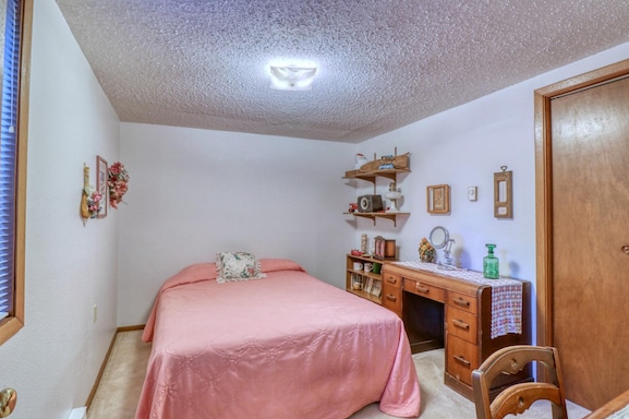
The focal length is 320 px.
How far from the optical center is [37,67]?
4.18 feet

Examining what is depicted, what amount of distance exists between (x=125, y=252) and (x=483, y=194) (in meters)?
3.58

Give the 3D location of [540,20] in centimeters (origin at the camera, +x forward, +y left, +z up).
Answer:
(164, -114, 96)

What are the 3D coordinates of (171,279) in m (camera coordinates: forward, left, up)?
(3.24, 1.45, -0.71)

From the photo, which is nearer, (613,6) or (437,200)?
(613,6)

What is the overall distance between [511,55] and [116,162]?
3.45 meters

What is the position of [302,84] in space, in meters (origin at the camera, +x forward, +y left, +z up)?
(2.23, 0.09, 0.87)

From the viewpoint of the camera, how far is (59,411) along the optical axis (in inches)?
59.9

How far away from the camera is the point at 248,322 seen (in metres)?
2.06

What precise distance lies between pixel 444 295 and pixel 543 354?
1.35m

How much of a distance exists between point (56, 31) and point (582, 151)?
307 centimetres

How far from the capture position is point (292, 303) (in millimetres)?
2467

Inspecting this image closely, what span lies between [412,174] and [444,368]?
1.91 meters

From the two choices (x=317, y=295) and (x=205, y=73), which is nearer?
(x=205, y=73)

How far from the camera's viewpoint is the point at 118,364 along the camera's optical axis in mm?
2682

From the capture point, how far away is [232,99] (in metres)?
2.79

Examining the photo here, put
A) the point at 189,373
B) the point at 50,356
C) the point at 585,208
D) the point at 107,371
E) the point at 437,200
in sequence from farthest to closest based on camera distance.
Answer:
the point at 437,200 > the point at 107,371 > the point at 585,208 > the point at 189,373 > the point at 50,356

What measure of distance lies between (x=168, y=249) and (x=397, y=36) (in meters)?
3.11

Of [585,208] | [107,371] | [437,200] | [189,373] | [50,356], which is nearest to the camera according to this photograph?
[50,356]

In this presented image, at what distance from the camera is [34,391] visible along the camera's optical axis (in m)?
1.23

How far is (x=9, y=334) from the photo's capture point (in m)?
1.03

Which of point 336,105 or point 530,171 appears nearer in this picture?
point 530,171

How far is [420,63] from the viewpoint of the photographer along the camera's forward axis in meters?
2.13
